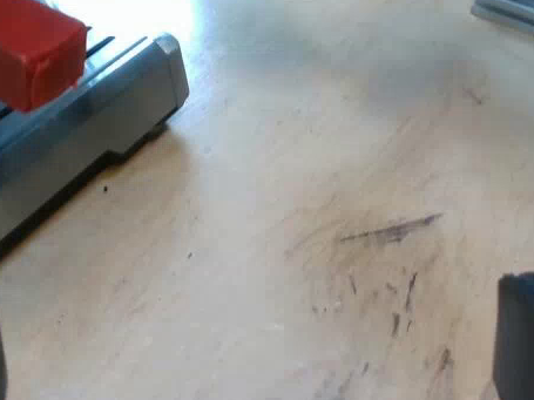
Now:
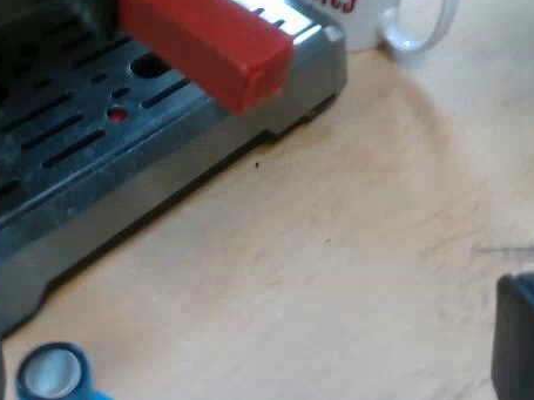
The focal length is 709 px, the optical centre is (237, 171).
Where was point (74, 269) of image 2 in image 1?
out of view
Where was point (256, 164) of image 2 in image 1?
[105, 189]
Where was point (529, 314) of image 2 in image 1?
on the gripper
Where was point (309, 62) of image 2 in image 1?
[145, 75]
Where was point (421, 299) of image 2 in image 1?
[291, 299]
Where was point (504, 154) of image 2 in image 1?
[351, 144]
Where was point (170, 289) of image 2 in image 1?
[22, 336]
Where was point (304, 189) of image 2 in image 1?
[159, 207]
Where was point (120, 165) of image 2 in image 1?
out of view
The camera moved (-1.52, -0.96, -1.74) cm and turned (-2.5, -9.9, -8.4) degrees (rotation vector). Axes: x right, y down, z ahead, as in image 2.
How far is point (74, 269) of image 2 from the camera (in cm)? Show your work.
Same point in image 1: out of view, so can't triangulate
Depth by eye ~ 35.5 cm
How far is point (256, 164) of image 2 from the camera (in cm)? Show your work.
Same point in image 1: (105, 189)
Lens distortion: small
With the camera's turn undone = (105, 189) rotated by (2.5, 9.9, 8.4) degrees = (230, 148)
Shift in x = 230 - 256 = -26 px
Pixels from centre = 230 - 237 = -7 px
Depth = (focal length * move right - pixels from centre * move ahead) / shift = (709 * (-1.52) - (-7) * (-1.74)) / (-26) = (-1077.68 - 12.18) / (-26) = -1089.86 / (-26) = 41.9 cm
